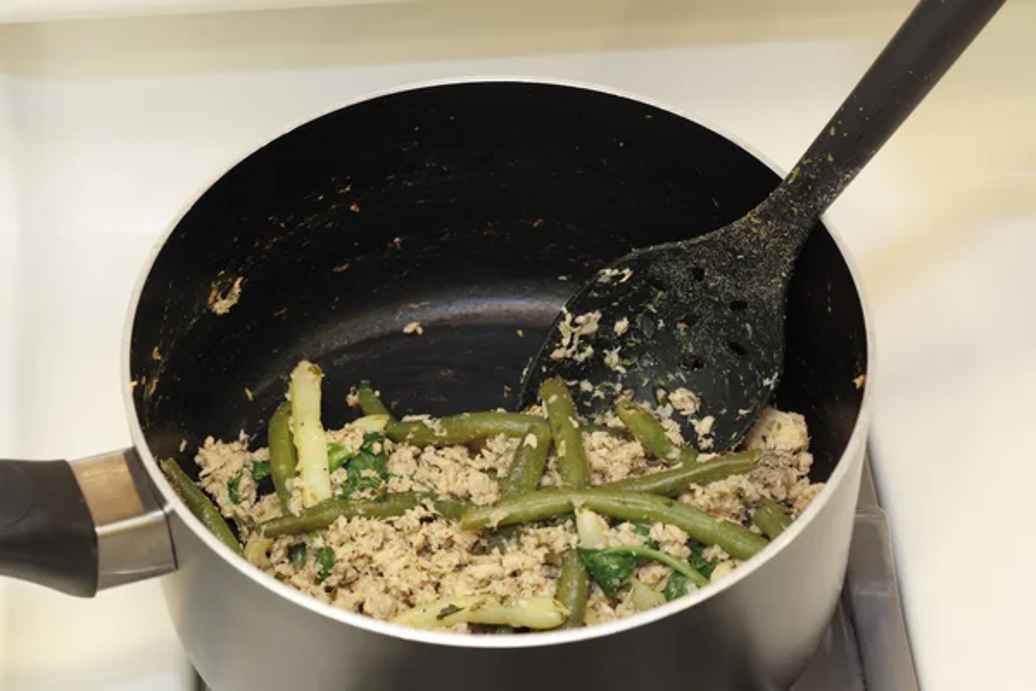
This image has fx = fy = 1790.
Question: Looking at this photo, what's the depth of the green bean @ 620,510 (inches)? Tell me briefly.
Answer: 19.6 in, roughly.

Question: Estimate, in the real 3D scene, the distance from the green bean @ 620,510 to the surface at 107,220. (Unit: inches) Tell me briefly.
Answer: Estimated: 8.1 in.

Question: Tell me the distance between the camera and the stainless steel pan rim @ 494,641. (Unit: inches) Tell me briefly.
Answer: Looks like 15.6 in.

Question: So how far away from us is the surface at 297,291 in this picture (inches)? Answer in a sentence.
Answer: I'd say 22.2 in.

